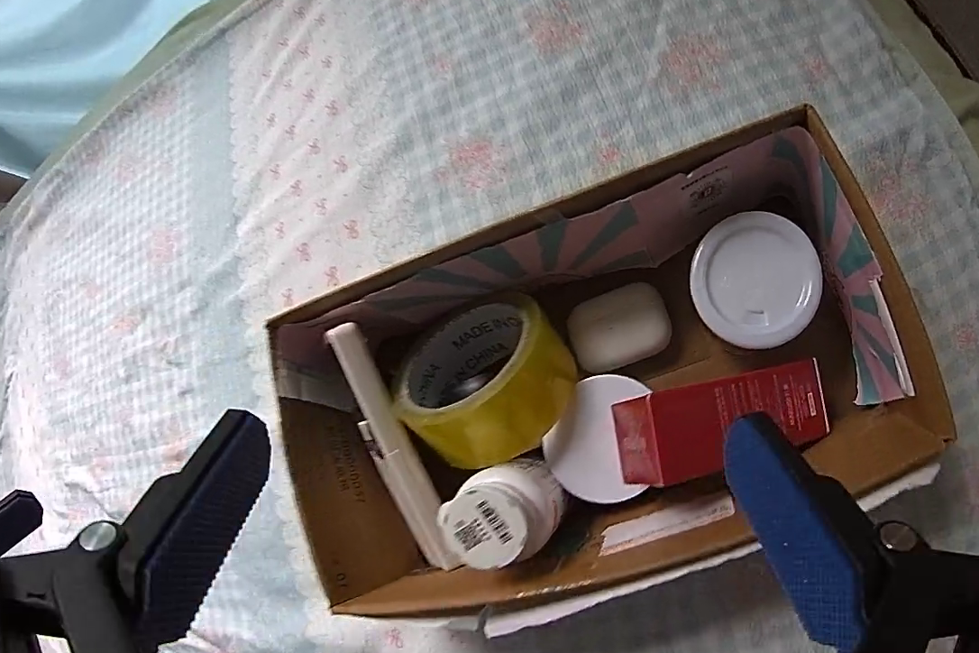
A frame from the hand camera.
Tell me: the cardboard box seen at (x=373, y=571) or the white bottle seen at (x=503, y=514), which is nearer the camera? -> The white bottle
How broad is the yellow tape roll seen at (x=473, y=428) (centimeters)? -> 8.8cm
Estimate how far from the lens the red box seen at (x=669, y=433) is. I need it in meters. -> 0.220m
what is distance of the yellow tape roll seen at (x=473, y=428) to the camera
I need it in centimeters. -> 26.3cm
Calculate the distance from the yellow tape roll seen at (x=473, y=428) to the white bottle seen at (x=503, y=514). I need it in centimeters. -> 5.3cm
